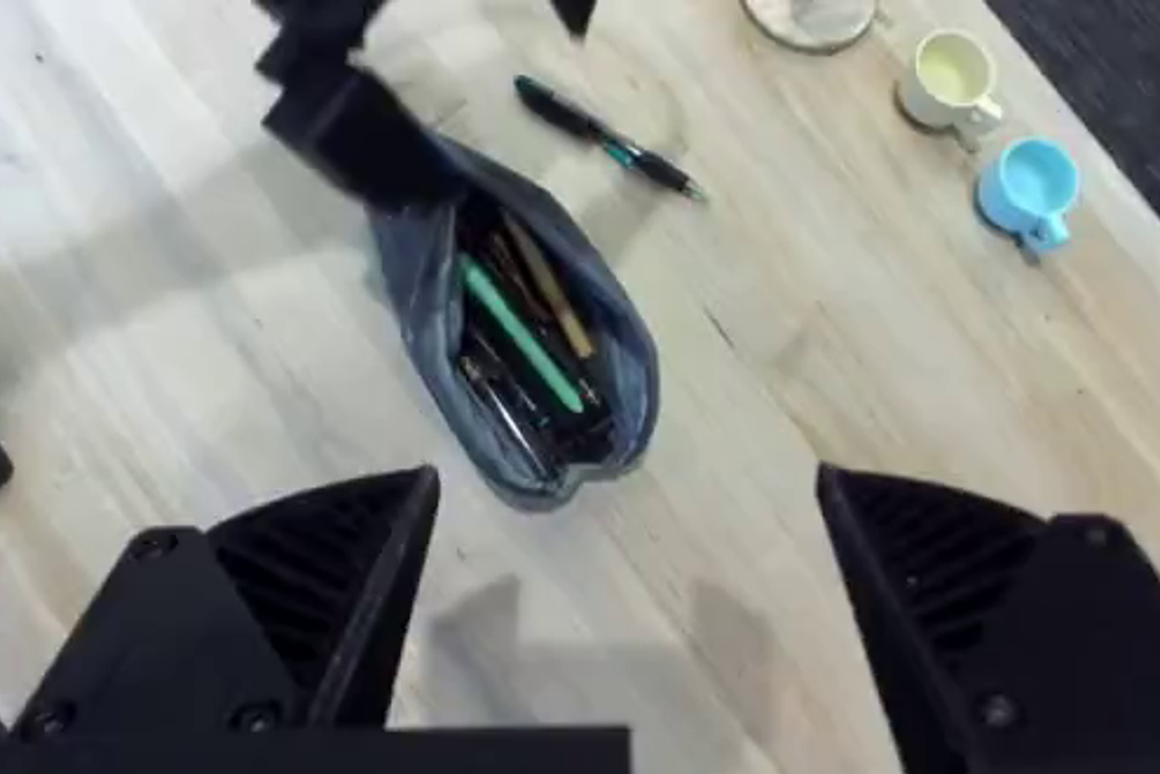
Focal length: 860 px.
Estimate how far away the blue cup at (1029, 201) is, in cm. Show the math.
Physical size ≈ 6.0 cm
Opposite edges: (1005, 229), (1069, 157)
Apparent size = sqrt((1069 - 1005)^2 + (229 - 157)^2) = 96 px
Depth = focal length * physical size / apparent size = 860 * 6.0 / 96 = 53.8 cm
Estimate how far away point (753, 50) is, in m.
0.587
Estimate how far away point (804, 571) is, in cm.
52.1
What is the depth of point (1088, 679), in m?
0.113
